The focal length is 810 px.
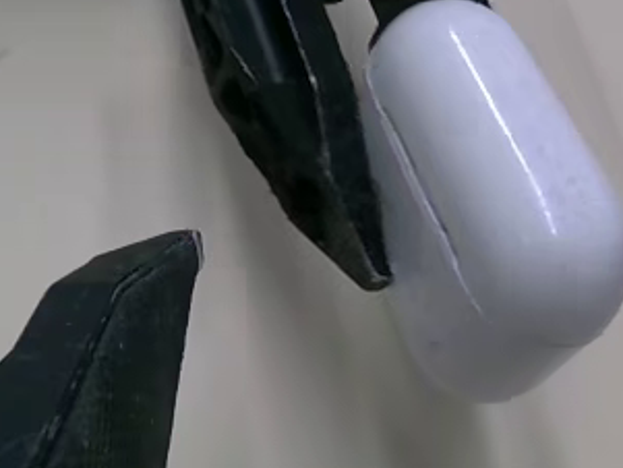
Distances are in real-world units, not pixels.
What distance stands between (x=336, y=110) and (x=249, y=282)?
3.88 inches

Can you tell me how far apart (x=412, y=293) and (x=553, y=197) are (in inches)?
1.02

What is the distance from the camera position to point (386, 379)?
0.677ft

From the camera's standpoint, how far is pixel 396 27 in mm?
119

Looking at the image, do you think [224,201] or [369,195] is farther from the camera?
[224,201]

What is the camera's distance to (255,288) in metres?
0.21

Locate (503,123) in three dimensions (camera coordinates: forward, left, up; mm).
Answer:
(101, -24, 14)

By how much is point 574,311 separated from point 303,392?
114 mm

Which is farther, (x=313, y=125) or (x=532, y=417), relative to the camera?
(x=532, y=417)

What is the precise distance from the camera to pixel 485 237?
3.82 inches

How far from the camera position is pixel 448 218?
4.02 inches

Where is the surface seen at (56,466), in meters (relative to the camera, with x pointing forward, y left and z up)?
(0.065, 0.019, -0.018)

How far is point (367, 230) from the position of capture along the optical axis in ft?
0.39

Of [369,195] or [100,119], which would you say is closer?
[369,195]

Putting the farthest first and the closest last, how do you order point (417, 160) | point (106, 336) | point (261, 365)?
1. point (261, 365)
2. point (417, 160)
3. point (106, 336)

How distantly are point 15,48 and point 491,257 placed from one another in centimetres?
17.4

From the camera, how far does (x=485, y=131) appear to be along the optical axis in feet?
0.33

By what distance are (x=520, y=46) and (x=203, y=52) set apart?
0.05 meters

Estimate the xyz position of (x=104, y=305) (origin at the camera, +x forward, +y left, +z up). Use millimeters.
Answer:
(78, 19, -6)

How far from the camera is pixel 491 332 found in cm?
10.0

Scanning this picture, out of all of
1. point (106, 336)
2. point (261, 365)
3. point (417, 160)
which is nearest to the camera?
point (106, 336)

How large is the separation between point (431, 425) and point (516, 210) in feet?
0.39

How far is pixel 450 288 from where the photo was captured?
0.10 meters
